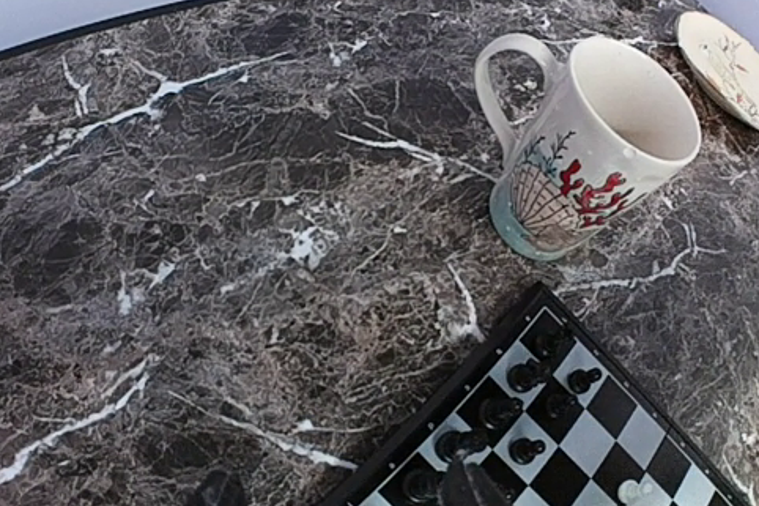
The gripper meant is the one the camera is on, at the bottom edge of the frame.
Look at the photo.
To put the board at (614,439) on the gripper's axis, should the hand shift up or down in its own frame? down
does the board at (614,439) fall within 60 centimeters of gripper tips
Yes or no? yes
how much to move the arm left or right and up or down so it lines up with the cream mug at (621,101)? right by 17.8 centimeters; up by 2.3 centimeters
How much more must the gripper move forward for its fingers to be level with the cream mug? about 24.2 centimeters
